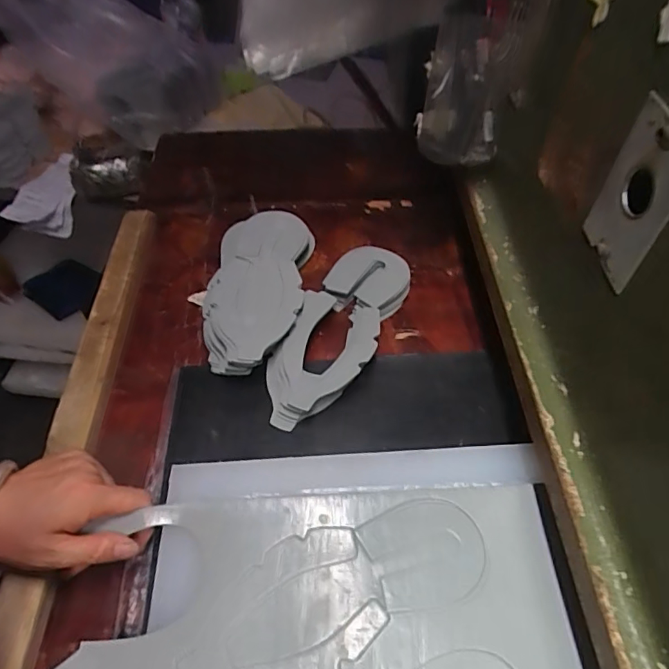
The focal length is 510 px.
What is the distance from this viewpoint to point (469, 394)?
0.46 m

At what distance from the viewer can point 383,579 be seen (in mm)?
351

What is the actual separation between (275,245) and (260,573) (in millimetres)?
317

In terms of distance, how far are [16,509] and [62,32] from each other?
855 mm

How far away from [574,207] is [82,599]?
441mm

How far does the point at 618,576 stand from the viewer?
0.29m

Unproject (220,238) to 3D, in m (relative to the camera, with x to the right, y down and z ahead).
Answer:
(-0.130, -0.109, 0.589)

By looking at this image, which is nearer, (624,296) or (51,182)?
(624,296)

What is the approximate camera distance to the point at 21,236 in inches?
54.42

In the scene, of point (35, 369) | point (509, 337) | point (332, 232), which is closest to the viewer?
point (509, 337)

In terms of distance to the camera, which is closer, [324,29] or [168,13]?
[324,29]

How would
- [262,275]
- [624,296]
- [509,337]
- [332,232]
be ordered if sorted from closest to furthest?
[624,296]
[509,337]
[262,275]
[332,232]

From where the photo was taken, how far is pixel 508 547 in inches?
14.16

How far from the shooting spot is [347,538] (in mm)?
365

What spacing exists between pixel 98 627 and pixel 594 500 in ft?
1.12

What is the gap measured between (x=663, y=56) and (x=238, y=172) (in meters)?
0.53

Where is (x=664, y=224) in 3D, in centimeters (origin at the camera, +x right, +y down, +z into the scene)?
(16.9, -5.6, 26.3)

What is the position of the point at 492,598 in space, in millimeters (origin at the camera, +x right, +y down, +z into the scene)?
(105, 175, 341)

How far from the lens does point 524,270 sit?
1.428ft

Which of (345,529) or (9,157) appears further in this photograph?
(9,157)

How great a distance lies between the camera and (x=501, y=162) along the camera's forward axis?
498 mm

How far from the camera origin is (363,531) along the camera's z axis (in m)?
0.37

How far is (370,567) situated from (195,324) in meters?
0.29
